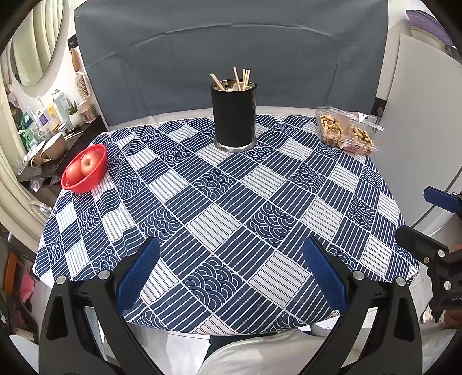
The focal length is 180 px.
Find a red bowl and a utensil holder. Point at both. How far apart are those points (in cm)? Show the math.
Red bowl: at (87, 176), depth ~ 33.6 cm
Utensil holder: at (233, 115), depth ~ 37.1 cm
Offset across the image ~ 38.6 cm
Depth offset = 37.1 - 33.6 = 3.5 cm
Distance = sqrt(offset across the image**2 + depth offset**2) = sqrt(38.6**2 + 3.5**2) = 38.8 cm
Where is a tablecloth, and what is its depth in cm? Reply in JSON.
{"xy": [219, 208], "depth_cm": 33.7}
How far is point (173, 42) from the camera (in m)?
0.399
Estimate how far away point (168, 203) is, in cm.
35.0
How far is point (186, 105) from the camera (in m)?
0.590
